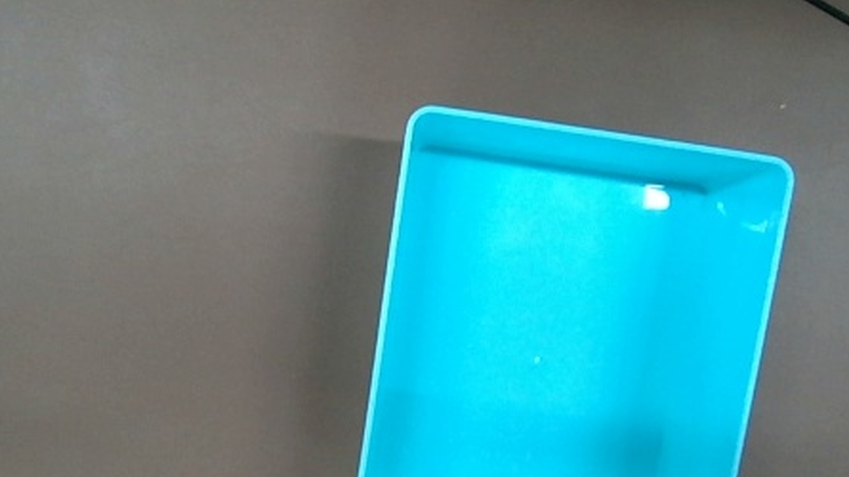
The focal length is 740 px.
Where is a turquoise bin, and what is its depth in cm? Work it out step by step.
Position in the image: (584, 275)
Edge pixels: (377, 352), (749, 407)
Span in the image = sqrt((749 - 377)^2 + (407 - 352)^2) = 376 px
Actual span: about 25.8 cm
Distance = focal length * actual span / span in the image = 740 * 25.8 / 376 = 50.8 cm
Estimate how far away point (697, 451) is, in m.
0.53
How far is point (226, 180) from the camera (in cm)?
55.0
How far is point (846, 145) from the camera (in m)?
0.55
